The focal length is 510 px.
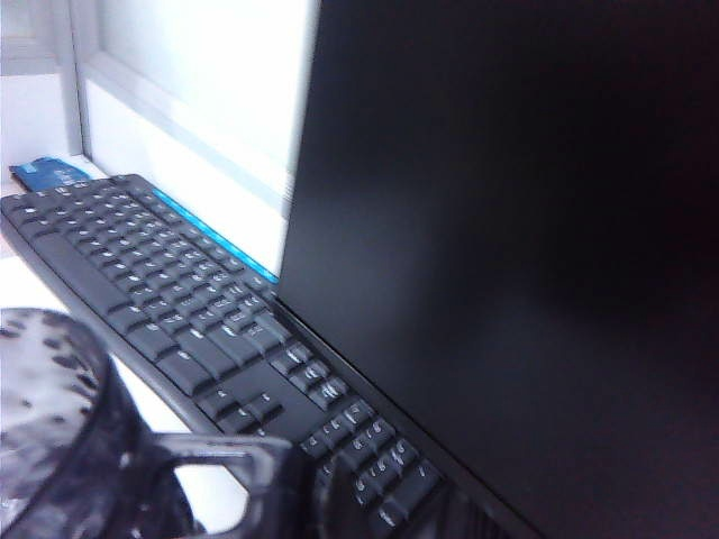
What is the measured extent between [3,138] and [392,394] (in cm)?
54.5

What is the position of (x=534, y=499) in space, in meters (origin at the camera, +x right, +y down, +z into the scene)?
(0.068, 0.094, 0.208)

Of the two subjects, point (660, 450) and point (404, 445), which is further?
point (404, 445)

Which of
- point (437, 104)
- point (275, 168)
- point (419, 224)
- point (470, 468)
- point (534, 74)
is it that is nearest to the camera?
point (534, 74)

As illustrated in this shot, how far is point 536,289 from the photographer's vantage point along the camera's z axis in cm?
17.8

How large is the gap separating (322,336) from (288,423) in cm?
7.0

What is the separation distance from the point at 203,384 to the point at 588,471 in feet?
0.746

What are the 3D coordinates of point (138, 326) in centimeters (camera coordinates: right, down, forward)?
(-15.8, 4.1, 35.6)

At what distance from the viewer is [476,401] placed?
0.213 m

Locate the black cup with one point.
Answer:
(56, 439)

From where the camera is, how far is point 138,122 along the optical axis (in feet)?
1.731

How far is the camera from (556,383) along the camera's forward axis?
184 mm

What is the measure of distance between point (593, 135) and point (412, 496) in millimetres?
218

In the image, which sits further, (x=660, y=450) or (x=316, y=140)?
(x=316, y=140)

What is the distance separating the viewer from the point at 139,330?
350 mm

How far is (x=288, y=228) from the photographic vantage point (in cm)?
26.7

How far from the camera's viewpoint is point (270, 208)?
431 mm

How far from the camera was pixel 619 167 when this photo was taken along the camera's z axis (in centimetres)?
14.7
